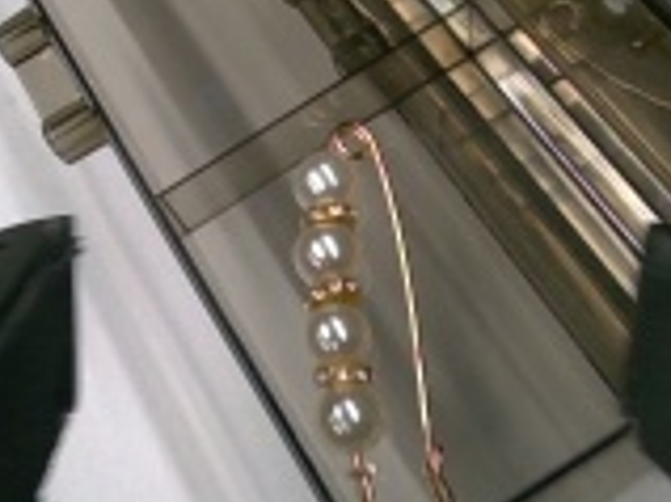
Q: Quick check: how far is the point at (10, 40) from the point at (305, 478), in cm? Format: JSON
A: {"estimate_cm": 10.5}
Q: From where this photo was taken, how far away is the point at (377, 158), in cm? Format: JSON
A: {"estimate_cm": 20.9}
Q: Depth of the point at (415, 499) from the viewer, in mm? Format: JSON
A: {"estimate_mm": 183}
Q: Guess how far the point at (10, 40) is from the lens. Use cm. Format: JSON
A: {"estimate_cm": 17.0}
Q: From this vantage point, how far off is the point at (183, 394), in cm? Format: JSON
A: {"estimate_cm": 19.7}
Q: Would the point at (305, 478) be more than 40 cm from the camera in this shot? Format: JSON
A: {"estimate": false}
